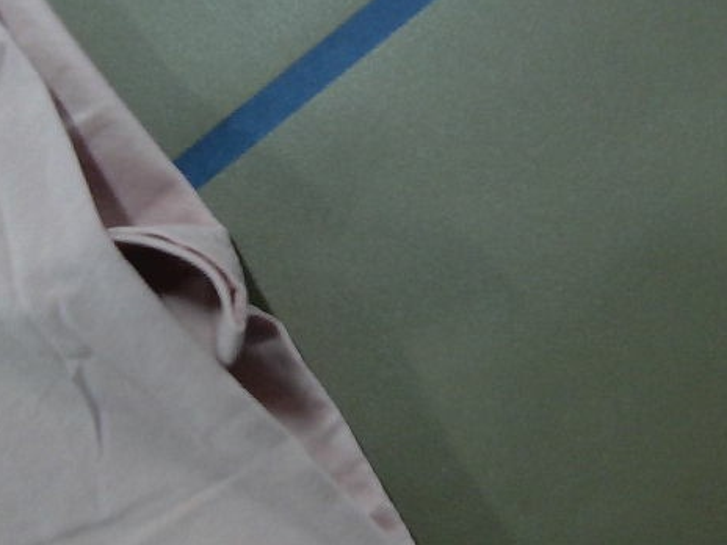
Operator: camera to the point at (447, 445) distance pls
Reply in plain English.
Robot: Somewhere near 16.9 centimeters.
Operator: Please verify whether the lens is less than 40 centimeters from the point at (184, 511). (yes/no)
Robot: yes
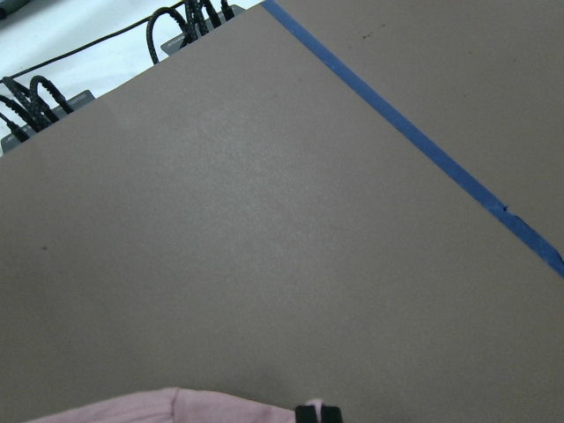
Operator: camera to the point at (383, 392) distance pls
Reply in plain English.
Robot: Somewhere near 19.4 centimeters.
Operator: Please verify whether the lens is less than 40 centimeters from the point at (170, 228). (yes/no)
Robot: yes
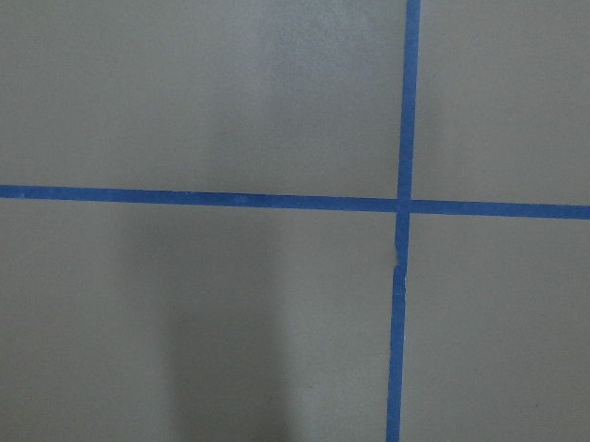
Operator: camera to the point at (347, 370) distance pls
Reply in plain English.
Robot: Somewhere near 32.8 centimeters.
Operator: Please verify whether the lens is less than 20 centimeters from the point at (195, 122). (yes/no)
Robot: no
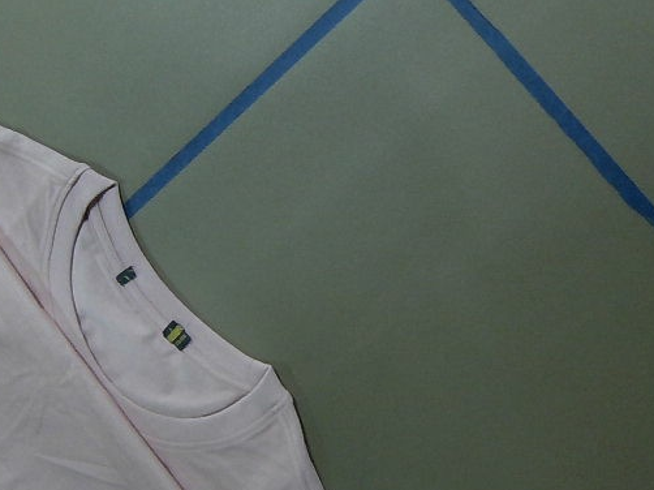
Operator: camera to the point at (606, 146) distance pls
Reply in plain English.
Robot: Somewhere near 32.6 centimeters.
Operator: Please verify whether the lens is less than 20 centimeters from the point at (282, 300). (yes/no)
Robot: no
